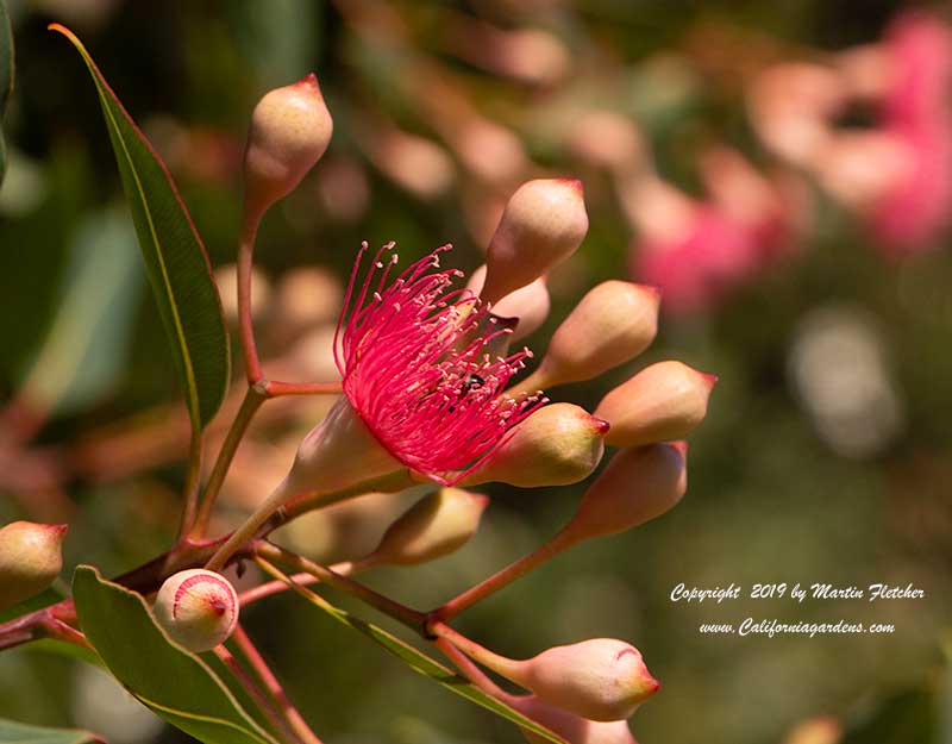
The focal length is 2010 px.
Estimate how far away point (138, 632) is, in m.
0.24
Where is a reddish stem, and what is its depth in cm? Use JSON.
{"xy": [245, 293], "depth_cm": 26.9}
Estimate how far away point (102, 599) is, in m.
0.24
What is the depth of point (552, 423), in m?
0.26
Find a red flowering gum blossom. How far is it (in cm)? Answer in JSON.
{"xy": [425, 367], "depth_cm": 27.6}
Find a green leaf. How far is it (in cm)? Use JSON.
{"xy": [168, 256], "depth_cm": 27.0}
